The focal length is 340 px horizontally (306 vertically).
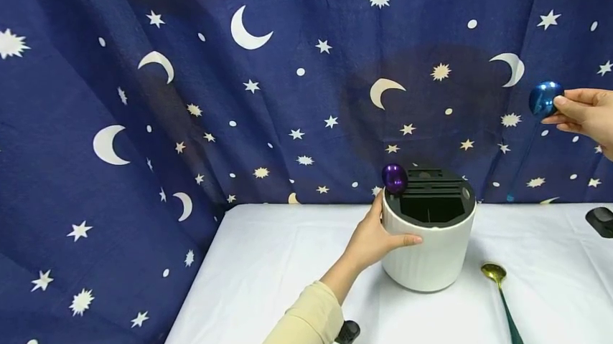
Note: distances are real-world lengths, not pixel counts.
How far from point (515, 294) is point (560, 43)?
0.472 m

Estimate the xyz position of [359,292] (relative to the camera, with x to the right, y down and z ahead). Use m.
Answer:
(0.099, 0.245, 0.643)

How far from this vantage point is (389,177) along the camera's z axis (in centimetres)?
53.3

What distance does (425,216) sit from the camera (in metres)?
0.540

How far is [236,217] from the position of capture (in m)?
0.836

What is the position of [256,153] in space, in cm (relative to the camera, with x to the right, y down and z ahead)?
(-10.5, -4.6, 73.6)

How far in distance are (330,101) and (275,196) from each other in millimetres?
338

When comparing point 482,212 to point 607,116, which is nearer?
point 607,116

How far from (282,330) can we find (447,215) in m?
0.317

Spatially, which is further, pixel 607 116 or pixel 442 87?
pixel 442 87

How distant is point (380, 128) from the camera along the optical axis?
0.604 meters

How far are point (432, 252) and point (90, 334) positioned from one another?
50.0 cm

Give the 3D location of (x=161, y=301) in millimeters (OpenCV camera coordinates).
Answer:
(-246, 246, 649)

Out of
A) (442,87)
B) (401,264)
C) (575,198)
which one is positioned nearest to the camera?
(442,87)

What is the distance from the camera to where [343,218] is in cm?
79.4

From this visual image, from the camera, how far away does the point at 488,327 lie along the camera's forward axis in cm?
55.4

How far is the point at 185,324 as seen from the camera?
660mm

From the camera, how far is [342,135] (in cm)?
65.3

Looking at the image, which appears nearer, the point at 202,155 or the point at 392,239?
the point at 392,239

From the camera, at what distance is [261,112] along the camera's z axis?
611 mm

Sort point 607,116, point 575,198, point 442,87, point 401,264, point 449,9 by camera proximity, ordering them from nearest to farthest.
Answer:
point 607,116 → point 449,9 → point 442,87 → point 401,264 → point 575,198

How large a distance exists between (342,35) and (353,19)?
36 millimetres

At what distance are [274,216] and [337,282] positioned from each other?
1.232 ft
